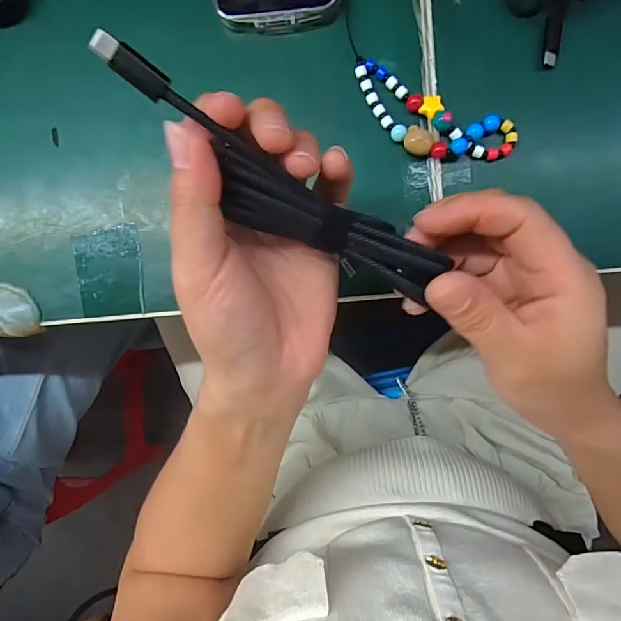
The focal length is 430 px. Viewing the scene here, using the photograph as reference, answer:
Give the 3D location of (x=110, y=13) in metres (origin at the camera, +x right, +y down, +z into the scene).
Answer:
(-0.132, -0.196, 0.286)

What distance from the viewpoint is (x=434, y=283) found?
173 millimetres

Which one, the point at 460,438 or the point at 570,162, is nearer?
the point at 570,162

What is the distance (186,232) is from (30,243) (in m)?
0.200

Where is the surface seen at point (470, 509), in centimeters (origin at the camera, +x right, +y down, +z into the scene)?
(12.4, 15.4, 33.6)

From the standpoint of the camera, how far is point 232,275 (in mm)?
169

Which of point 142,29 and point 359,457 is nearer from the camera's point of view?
point 142,29

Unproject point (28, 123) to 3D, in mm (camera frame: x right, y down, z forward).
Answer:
(-189, -125, 290)

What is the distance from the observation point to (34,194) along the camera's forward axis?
0.293 meters

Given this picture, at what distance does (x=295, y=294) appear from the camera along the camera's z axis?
197 mm

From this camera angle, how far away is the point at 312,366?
198mm

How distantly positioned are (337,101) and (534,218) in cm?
15.4

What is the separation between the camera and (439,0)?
26.0cm

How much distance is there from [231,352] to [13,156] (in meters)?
0.239

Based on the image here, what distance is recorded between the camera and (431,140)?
25.4 cm

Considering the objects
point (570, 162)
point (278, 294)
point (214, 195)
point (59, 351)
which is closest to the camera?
point (214, 195)

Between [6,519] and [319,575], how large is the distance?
20.19 inches

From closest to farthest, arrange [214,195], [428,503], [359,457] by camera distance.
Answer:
[214,195] → [428,503] → [359,457]

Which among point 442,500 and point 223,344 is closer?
point 223,344

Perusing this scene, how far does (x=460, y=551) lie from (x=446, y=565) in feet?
0.068

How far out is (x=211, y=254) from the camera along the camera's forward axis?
163 millimetres

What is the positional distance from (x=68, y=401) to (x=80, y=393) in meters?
0.018

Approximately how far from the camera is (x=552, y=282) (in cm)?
17.2
